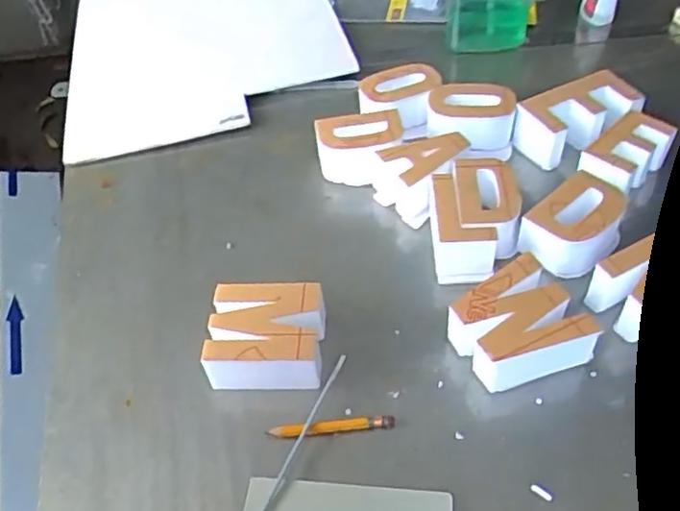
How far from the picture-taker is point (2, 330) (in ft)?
4.75

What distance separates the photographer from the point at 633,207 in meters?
0.64

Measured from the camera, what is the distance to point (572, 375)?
0.49m

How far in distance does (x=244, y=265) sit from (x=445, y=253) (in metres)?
0.18

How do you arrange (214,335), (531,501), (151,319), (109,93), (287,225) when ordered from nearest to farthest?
(531,501)
(214,335)
(151,319)
(287,225)
(109,93)

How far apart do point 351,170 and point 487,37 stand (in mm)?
300

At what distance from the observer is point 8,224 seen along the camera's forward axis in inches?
69.90

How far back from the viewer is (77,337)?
53.9cm

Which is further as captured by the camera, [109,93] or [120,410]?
[109,93]

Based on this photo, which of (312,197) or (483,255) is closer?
(483,255)

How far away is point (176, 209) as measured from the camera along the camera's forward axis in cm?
64.0

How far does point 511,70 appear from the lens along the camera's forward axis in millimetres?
803

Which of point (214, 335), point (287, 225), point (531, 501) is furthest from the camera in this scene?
point (287, 225)

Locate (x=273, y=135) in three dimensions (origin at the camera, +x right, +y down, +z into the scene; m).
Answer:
(-0.073, -0.130, 0.714)

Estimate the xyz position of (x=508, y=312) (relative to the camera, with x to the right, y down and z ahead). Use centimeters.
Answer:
(12.3, 4.2, 47.9)

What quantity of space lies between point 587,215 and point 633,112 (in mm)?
150

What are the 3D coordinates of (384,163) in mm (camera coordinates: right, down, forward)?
(41, -84, 599)

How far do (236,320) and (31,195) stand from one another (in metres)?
1.54

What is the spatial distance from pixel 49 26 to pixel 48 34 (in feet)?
0.10

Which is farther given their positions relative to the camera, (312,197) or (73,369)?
(312,197)

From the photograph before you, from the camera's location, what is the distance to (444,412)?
483 millimetres

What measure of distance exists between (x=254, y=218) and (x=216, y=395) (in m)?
0.19

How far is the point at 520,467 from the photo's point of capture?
0.45 metres
